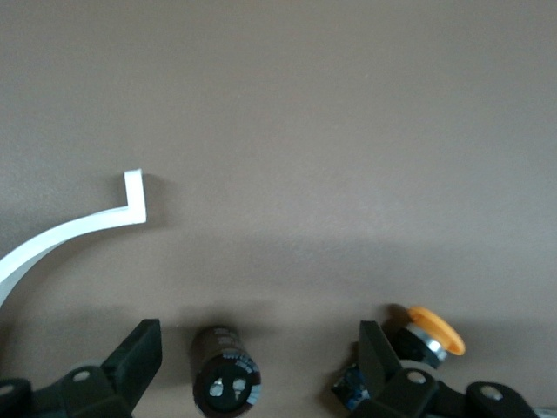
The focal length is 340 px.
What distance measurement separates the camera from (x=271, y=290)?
0.196 meters

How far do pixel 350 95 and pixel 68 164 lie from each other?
0.551 ft

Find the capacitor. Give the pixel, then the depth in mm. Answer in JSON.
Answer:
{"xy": [227, 381], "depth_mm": 142}

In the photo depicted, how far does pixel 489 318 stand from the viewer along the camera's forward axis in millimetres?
245

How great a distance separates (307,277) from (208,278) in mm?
59

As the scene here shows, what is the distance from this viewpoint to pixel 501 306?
9.80 inches

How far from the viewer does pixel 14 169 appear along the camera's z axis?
16.0 cm

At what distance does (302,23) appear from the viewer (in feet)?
0.691

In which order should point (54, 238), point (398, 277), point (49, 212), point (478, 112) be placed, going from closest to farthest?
point (54, 238) < point (49, 212) < point (398, 277) < point (478, 112)

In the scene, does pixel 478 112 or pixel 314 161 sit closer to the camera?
pixel 314 161

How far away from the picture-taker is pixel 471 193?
0.245 m

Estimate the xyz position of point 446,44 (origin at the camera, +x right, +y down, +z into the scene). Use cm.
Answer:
(12.2, -12.3, 24.5)

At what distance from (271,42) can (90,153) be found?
121 mm

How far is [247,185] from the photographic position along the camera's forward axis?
19.5cm

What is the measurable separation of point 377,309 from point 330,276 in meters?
0.040

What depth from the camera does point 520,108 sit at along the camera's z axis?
0.869 ft

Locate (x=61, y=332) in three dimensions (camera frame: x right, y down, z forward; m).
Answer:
(-0.107, 0.058, 0.163)

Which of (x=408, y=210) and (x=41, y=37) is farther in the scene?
(x=408, y=210)
